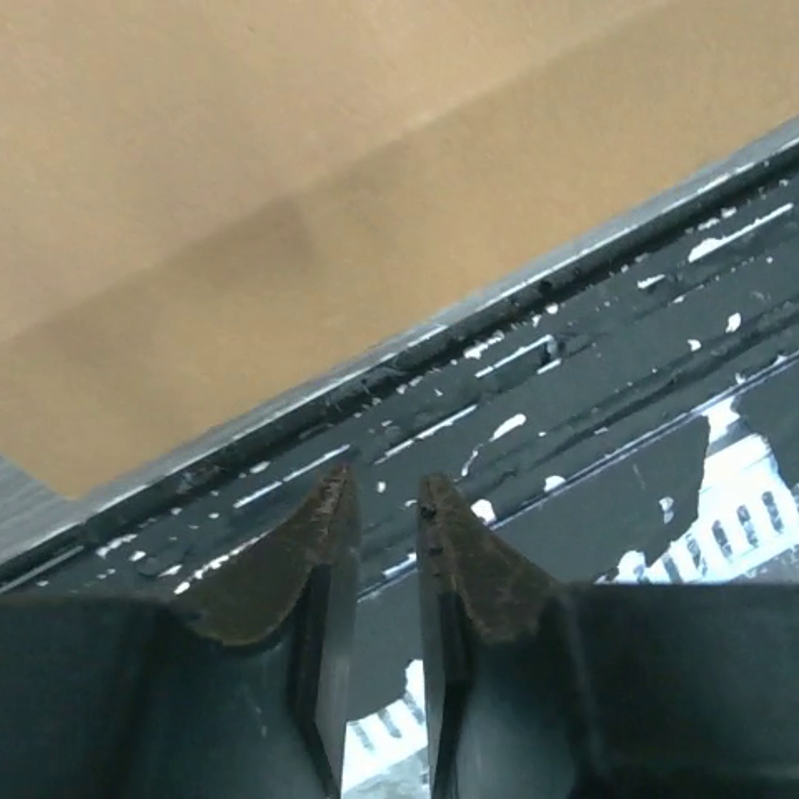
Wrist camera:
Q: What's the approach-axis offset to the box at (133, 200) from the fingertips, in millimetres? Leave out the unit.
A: 59
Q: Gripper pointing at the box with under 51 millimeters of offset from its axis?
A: No.
